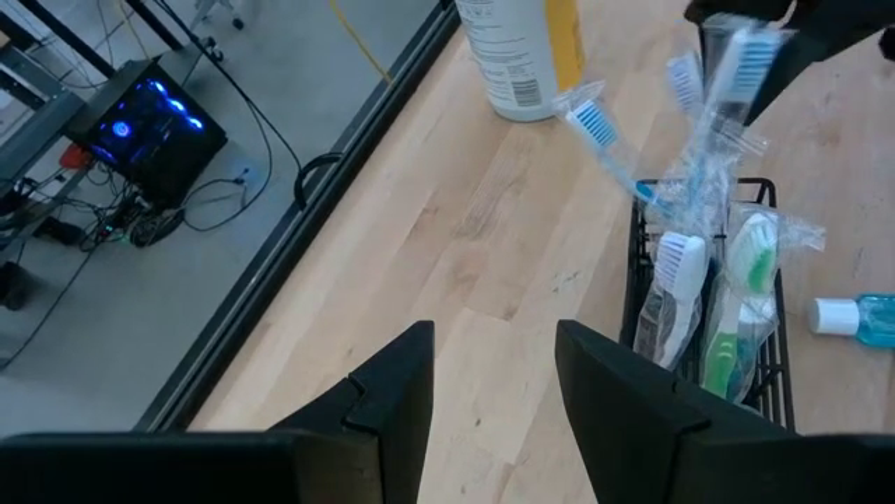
(1) How far to go forward till I'm level with the white cap located at 834,315? No need to be exact.
Solution: 15 centimetres
(2) Gripper aimed at the toothbrush located at 681,259, within 5 centimetres?
Solution: no
(3) What's the remaining forward stroke to the toothbrush located at 681,259? No need to be exact.
Solution: 6 centimetres
